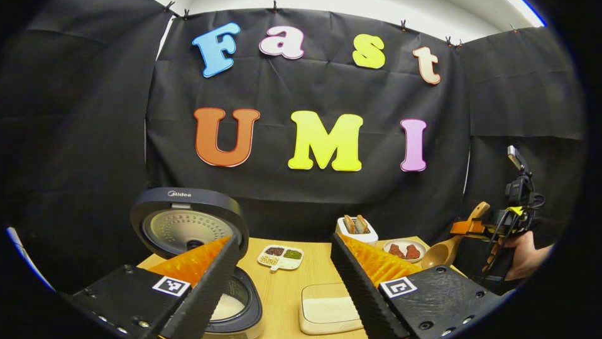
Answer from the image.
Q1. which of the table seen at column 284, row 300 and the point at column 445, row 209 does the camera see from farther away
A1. The point at column 445, row 209

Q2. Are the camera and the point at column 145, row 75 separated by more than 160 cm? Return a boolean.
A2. False

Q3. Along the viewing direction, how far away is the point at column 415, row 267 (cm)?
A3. 9.0 cm

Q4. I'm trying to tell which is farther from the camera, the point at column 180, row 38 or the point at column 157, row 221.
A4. The point at column 180, row 38

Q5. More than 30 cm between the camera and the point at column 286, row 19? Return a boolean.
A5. True

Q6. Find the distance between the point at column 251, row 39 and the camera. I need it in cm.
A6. 77.3 cm

